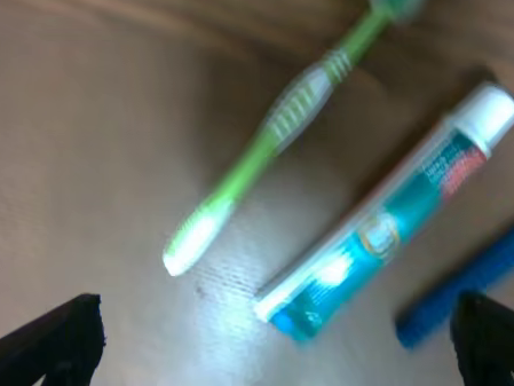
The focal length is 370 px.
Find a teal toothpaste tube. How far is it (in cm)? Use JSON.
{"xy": [298, 301], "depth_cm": 17.3}
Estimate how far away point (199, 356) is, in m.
0.19
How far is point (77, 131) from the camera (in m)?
0.18
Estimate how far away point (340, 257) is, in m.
0.17
